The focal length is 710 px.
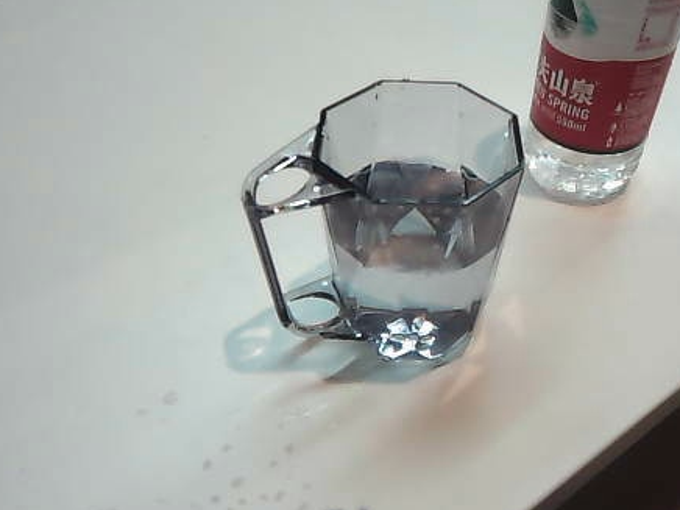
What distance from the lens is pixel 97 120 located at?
17.61 inches

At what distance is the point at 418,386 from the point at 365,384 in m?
0.023

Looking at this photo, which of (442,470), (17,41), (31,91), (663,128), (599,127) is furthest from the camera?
(17,41)

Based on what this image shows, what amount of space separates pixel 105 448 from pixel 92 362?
0.146ft

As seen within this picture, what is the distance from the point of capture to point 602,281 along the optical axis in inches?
13.30

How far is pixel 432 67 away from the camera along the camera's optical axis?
476mm

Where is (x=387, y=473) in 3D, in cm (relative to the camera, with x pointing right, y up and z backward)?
(1.9, -8.6, -27.7)

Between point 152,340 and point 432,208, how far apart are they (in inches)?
6.13

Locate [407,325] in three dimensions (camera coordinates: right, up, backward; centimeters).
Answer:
(2.8, -2.9, -29.4)

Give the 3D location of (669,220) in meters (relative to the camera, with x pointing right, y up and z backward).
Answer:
(0.177, 0.018, -0.365)

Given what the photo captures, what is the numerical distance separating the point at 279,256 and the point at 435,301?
0.345ft

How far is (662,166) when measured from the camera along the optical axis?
0.396m

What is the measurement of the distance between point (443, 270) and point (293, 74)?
0.827 ft

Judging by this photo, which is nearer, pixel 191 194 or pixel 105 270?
pixel 105 270

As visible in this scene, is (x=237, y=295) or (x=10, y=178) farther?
(x=10, y=178)

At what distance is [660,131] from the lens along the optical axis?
417 mm

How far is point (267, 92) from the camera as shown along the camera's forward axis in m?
0.462

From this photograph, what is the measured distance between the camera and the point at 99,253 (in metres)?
0.369

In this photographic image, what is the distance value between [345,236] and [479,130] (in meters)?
0.069

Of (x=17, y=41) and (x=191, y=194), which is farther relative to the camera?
(x=17, y=41)

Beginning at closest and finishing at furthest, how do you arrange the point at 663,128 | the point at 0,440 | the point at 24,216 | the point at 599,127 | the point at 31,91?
the point at 0,440
the point at 599,127
the point at 24,216
the point at 663,128
the point at 31,91

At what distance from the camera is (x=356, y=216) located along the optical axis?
25.3cm

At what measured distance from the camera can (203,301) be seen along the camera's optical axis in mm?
343
